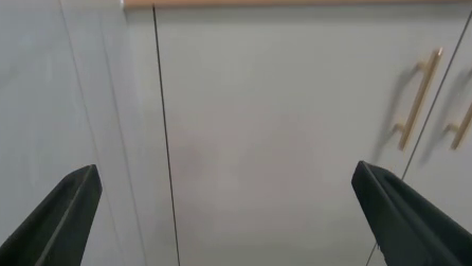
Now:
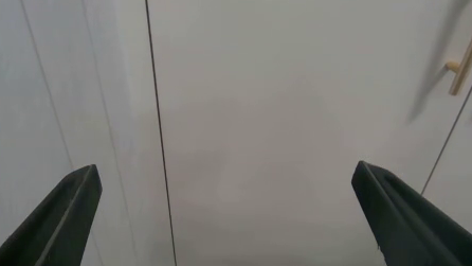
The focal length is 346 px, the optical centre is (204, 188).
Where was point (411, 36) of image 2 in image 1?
[365, 106]
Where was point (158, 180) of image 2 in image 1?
[167, 213]
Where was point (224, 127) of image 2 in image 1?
[221, 173]
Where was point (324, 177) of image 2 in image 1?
[303, 209]
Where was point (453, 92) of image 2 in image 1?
[400, 148]
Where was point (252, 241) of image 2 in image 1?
[245, 259]
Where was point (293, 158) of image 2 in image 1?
[277, 195]
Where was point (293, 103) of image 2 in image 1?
[275, 154]
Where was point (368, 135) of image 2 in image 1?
[338, 176]
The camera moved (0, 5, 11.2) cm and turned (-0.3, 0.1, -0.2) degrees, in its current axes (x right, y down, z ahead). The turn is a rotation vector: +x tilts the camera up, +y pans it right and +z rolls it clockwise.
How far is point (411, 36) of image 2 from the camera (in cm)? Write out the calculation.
In image 1: (365, 106)
Lens distortion: small
With the camera's turn undone = (365, 106) rotated by (0.3, -0.1, 0.2) degrees = (365, 105)
Parallax in y = 105 - 36 = 69 px
Pixels from centre = 105 - 188 = -83 px
Depth = (focal length * move down - pixels from centre * move ahead) / parallax = (346 * 5 - (-83) * 11.2) / 69 = (1730 - (-929.6)) / 69 = 2659.6 / 69 = 38.5 cm
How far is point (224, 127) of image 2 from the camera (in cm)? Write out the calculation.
In image 1: (221, 173)
Lens distortion: small
With the camera's turn undone = (221, 173) rotated by (0.3, -0.1, 0.2) degrees = (220, 171)
Parallax in y = 171 - 127 = 44 px
Pixels from centre = 171 - 188 = -17 px
Depth = (focal length * move down - pixels from centre * move ahead) / parallax = (346 * 5 - (-17) * 11.2) / 44 = (1730 - (-190.4)) / 44 = 1920.4 / 44 = 43.6 cm
